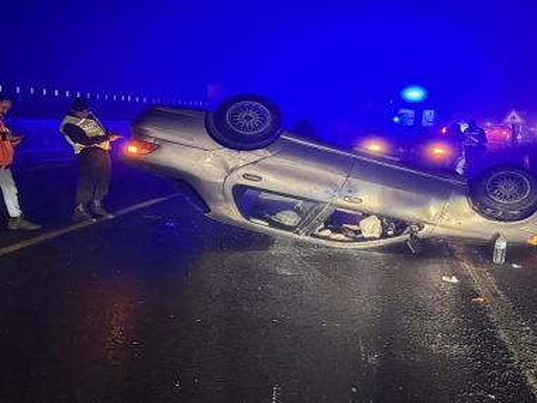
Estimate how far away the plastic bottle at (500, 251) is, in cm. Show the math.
Endpoints: (501, 236), (498, 264)
Actual size ≈ 30.4 cm
Apparent size = √((501 - 498)² + (264 - 236)²) = 28 px
Focal length ≈ 520 px
Depth = focal length · actual size / apparent size = 520 · 30.4 / 28 = 564.6 cm
